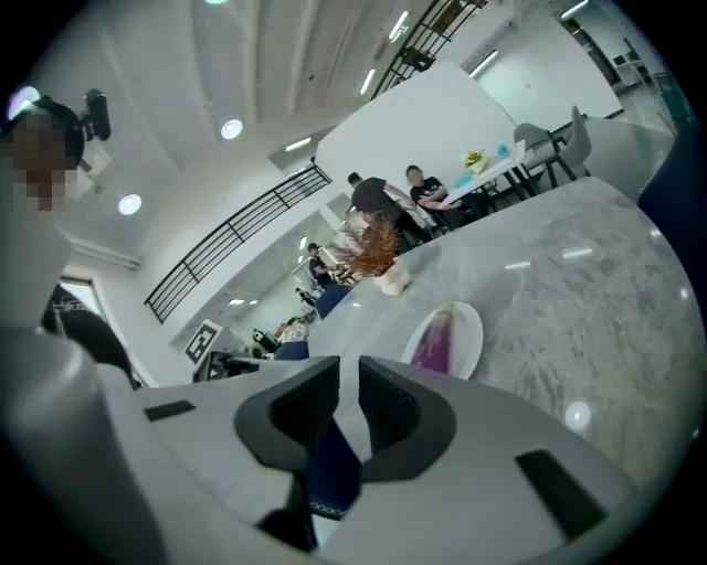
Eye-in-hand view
the spot at pixel (x=358, y=351) distance to camera = 0.414 meters.
camera-to-plate near (x=470, y=332) distance = 0.209 meters.
depth diff the spot at pixel (x=380, y=243) - the spot at pixel (x=477, y=280) = 0.177 meters.
sensor-to-eggplant near (x=436, y=341) distance = 0.216 meters.
the spot at pixel (x=263, y=172) vs the spot at pixel (x=354, y=162) nearer camera = The spot at pixel (x=354, y=162).
the spot at pixel (x=307, y=170) camera distance = 4.656 meters.
the spot at pixel (x=221, y=284) camera distance = 3.575 meters.
point-to-point distance the eggplant near (x=436, y=341)–the plate near (x=470, y=332) = 0.053 meters.
